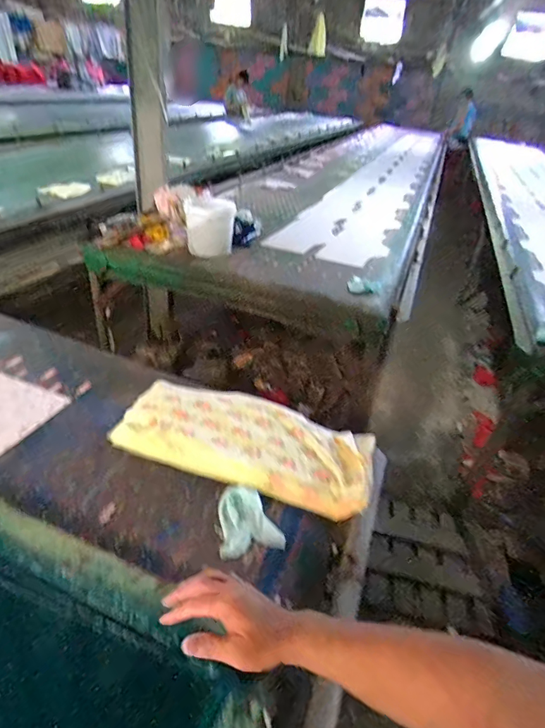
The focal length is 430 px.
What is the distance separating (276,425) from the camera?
98.0cm

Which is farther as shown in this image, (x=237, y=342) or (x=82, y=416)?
(x=237, y=342)

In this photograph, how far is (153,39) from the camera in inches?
74.36

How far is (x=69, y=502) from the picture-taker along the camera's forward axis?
747 millimetres

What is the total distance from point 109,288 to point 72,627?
1.50 meters

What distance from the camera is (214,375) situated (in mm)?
2609

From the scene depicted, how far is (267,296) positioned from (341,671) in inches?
54.16

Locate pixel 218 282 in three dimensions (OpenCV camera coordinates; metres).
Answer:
(-0.220, -0.333, 1.745)

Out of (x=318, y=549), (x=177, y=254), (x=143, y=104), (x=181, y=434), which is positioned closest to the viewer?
(x=318, y=549)

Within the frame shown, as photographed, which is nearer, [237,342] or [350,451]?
[350,451]

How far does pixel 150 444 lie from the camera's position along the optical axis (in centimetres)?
87.3

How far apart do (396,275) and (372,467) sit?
1.08 meters

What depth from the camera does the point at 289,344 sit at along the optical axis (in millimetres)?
2541

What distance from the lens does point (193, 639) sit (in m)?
0.48

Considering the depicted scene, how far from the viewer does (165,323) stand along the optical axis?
2563 mm

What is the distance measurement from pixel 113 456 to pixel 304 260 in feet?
4.18

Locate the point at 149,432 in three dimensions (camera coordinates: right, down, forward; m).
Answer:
(-0.254, 0.142, 0.887)

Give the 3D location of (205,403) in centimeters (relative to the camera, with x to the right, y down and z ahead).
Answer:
(-15.8, 9.3, 101.5)

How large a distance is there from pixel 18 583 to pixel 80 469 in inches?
8.82

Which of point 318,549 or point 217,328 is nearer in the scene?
point 318,549

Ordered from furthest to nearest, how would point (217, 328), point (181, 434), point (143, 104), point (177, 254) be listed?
point (217, 328) > point (143, 104) > point (177, 254) > point (181, 434)

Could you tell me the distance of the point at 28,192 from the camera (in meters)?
2.41

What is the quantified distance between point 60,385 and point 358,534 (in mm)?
737
